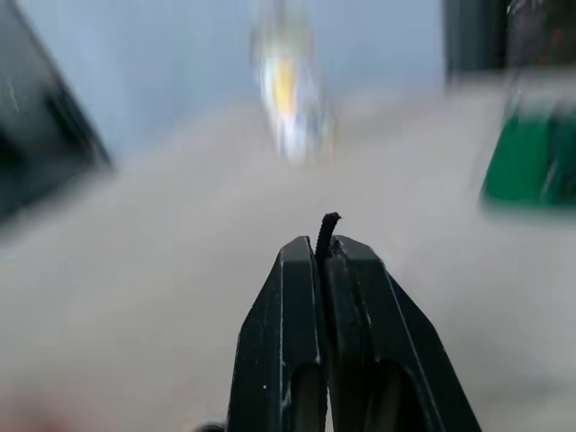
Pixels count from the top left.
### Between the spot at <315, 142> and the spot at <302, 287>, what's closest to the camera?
The spot at <302, 287>

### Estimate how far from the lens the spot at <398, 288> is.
Roughly 68 millimeters

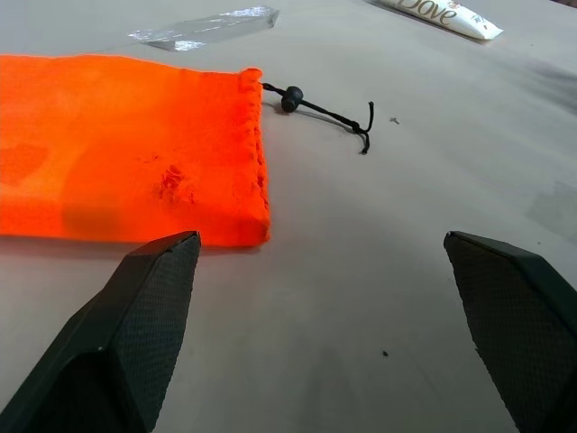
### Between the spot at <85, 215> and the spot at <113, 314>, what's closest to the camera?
The spot at <113, 314>

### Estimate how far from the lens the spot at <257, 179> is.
Roughly 155 millimeters

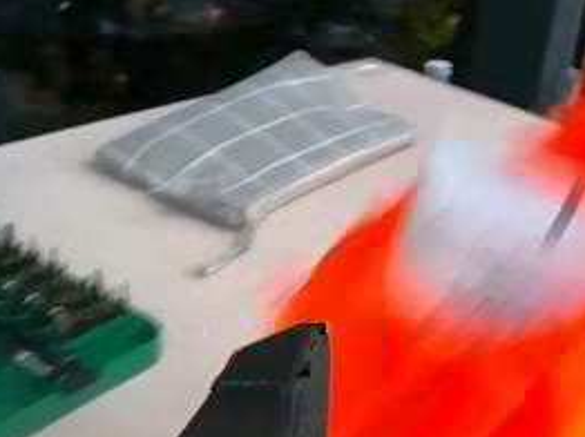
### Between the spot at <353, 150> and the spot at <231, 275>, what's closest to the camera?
The spot at <231, 275>

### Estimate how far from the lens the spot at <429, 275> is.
Roughly 183 millimeters

